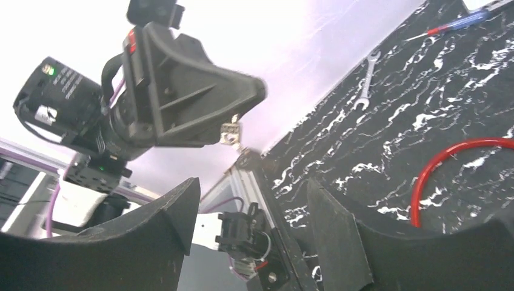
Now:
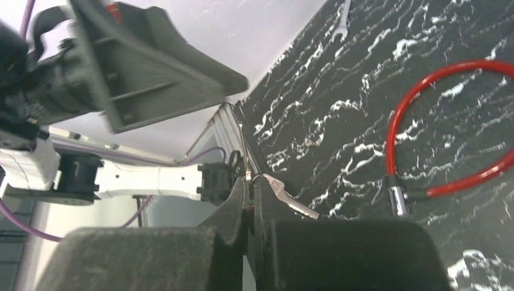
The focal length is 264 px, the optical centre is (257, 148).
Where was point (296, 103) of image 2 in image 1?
[317, 162]
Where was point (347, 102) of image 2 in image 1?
[369, 165]
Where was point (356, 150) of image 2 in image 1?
[379, 212]
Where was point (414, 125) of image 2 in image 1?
[438, 193]
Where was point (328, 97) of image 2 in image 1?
[350, 159]
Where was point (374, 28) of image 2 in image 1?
[394, 101]
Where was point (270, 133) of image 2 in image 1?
[289, 188]
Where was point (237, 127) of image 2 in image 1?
[256, 180]
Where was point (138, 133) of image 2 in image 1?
[157, 176]
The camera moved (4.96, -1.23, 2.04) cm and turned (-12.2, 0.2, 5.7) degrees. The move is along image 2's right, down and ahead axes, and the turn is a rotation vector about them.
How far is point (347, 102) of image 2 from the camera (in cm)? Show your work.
Same point in image 1: (369, 165)
Lens distortion: small
Without the rotation = (369, 165) rotated by (12.2, -0.2, -5.7) degrees = (368, 97)
Shift in x = 368 - 347 = 21 px
Pixels from centre = 368 - 257 = 111 px
Depth = (focal length × move right - pixels from centre × move ahead) / shift = (264 × 4.96 - 111 × 2.04) / 21 = (1309.44 - 226.44) / 21 = 1083 / 21 = 51.6 cm
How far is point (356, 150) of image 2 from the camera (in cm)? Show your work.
Same point in image 1: (379, 212)
Lens distortion: small
Without the rotation = (379, 212) rotated by (12.2, -0.2, -5.7) degrees = (378, 143)
Shift in x = 378 - 356 = 22 px
Pixels from centre = 378 - 257 = 121 px
Depth = (focal length × move right - pixels from centre × move ahead) / shift = (264 × 4.96 - 121 × 2.04) / 22 = (1309.44 - 246.84) / 22 = 1062.6 / 22 = 48.3 cm
